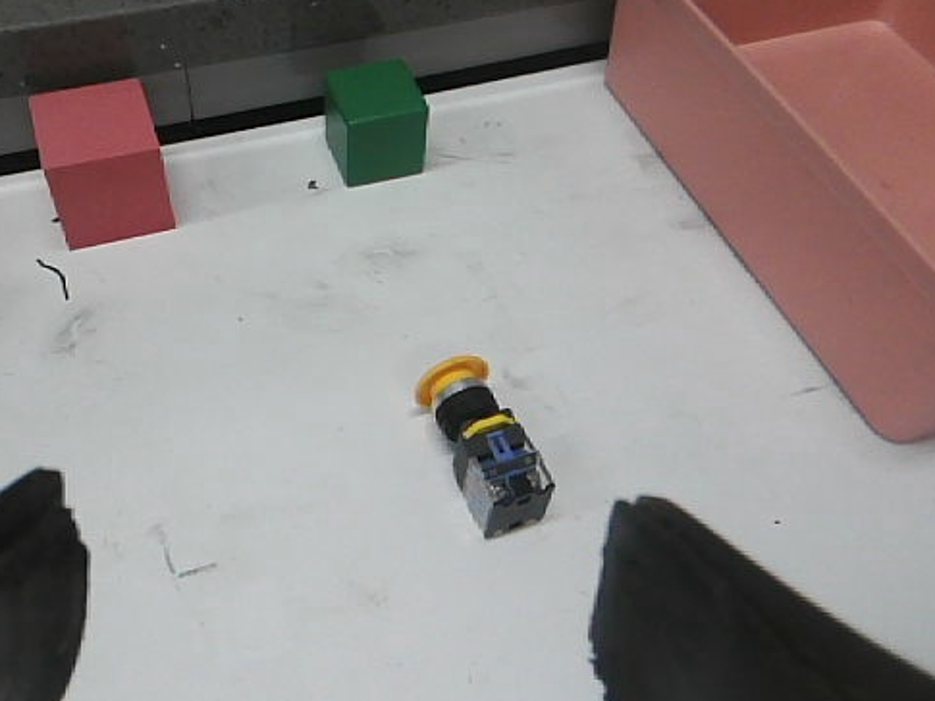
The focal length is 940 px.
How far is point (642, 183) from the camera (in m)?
0.552
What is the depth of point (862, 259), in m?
0.422
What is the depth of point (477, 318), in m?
0.492
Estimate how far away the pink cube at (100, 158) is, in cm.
49.7
